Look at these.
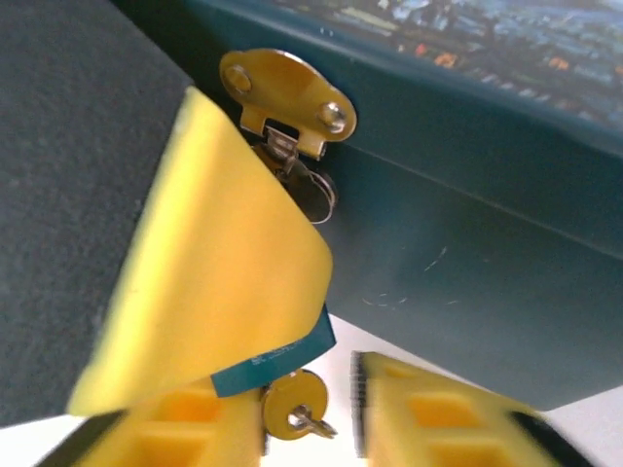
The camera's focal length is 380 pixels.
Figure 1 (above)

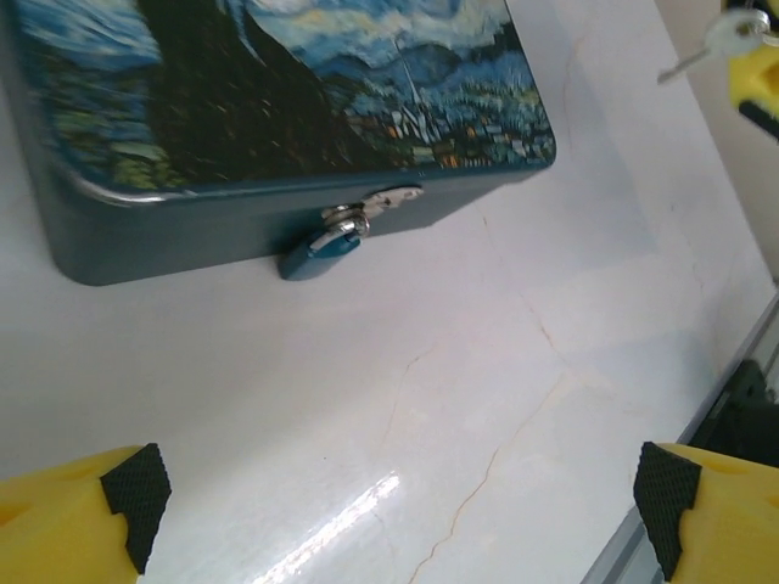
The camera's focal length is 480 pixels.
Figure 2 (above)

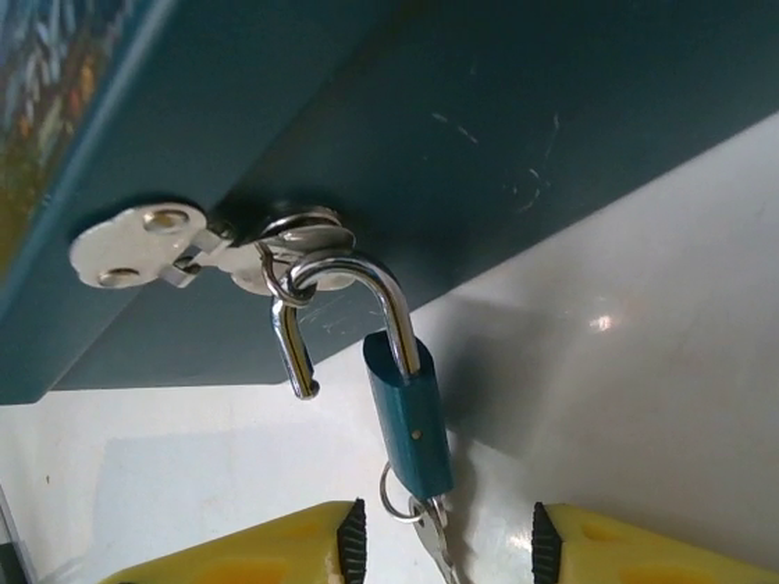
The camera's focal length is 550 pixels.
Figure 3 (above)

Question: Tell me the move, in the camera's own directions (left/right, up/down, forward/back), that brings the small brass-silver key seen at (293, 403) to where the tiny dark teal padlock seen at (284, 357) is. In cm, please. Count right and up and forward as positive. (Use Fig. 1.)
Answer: [-0.1, 1.1, -0.5]

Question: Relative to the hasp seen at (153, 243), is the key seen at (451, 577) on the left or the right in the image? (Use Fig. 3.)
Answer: right

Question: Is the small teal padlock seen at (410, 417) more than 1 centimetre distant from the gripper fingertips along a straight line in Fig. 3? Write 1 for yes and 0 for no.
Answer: 1

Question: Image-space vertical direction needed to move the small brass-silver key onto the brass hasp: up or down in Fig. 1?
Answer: up

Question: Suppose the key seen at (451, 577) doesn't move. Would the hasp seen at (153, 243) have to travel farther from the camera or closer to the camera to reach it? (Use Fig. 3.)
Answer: farther

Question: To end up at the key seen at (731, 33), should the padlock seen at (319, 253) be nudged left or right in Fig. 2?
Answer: right

